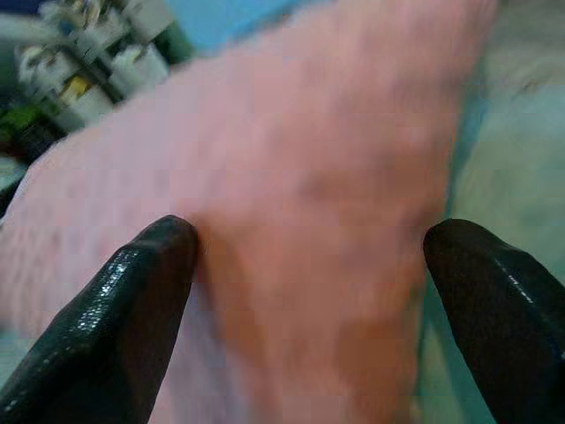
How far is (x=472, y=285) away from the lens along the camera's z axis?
3.13 inches

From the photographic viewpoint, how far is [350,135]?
98mm

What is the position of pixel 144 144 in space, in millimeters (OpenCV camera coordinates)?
(-52, -24, 133)

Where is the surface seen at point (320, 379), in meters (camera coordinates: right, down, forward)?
(0.009, 0.040, 0.084)

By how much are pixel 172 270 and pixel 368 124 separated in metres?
0.064

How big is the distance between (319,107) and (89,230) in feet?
0.322

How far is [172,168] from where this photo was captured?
0.120m

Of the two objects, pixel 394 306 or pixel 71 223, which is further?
pixel 71 223

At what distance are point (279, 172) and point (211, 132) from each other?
0.100 ft

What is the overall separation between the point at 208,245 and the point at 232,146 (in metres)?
0.030

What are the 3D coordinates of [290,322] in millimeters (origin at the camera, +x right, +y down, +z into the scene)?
(2, 28, 87)

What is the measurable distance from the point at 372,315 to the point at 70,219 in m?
0.126

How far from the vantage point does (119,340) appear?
62 mm

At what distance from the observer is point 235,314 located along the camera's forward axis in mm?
95

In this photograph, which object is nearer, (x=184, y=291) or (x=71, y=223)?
(x=184, y=291)

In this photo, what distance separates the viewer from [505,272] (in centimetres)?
6.9

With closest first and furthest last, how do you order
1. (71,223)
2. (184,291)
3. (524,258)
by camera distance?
1. (524,258)
2. (184,291)
3. (71,223)

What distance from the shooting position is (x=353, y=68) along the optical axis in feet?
0.335

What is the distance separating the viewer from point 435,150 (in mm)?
104

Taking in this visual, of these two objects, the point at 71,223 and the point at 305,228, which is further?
the point at 71,223

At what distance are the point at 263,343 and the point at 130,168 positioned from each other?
0.274ft

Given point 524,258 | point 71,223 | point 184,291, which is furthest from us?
point 71,223

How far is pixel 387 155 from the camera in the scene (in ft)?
0.323
